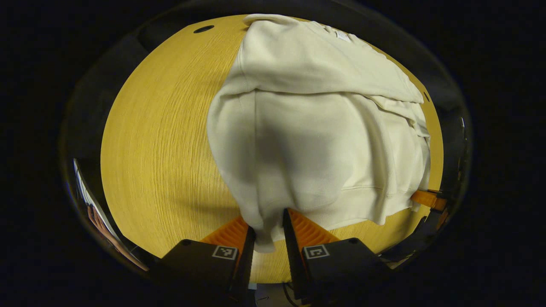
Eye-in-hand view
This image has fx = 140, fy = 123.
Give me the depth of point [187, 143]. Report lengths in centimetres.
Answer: 16.4
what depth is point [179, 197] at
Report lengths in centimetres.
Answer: 16.6
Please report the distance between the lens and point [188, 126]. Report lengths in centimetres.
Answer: 16.3
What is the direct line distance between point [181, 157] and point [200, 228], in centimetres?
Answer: 13.3
